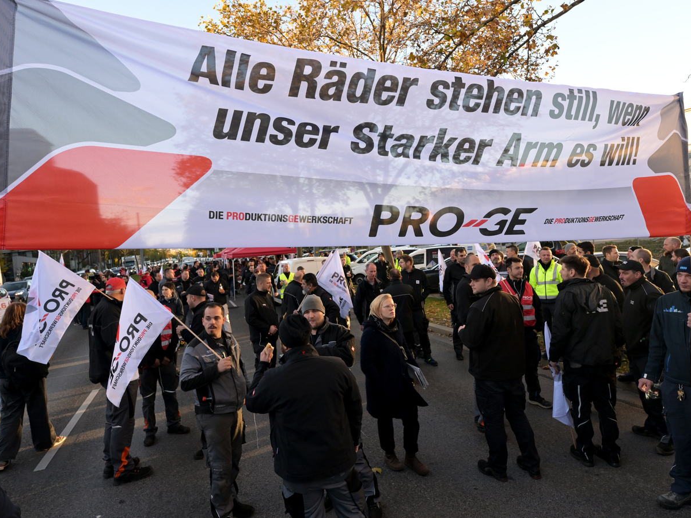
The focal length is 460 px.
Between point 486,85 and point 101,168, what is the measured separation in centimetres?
250

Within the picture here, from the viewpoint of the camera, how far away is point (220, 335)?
4.07m

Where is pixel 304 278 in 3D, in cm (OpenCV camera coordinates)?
(-67, 31, 746)

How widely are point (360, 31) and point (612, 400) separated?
1614cm

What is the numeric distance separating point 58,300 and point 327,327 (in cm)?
241

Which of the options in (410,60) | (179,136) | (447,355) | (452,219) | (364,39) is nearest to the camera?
(179,136)

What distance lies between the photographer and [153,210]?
7.74 ft

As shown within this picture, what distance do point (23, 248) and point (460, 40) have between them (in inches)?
323

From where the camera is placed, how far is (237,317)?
55.1 ft

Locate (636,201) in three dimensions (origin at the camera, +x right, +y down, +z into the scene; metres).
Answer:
(2.20, -0.43, 3.57)

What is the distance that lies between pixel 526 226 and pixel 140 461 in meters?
4.67

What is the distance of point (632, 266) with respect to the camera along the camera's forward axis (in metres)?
5.32

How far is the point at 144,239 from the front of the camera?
232 cm

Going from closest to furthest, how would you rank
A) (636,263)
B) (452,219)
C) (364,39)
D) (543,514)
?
(452,219) < (543,514) < (636,263) < (364,39)

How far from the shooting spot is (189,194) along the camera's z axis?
95.7 inches

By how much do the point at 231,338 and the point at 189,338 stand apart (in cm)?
269

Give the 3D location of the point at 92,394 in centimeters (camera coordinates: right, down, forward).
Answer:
(-434, 232, 785)

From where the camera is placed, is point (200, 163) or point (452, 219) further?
point (452, 219)

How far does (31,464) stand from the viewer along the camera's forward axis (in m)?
5.27

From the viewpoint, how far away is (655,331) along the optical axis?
163 inches

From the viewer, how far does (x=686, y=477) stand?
12.3ft

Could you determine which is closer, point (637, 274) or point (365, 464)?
point (365, 464)

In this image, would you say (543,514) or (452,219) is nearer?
(452,219)
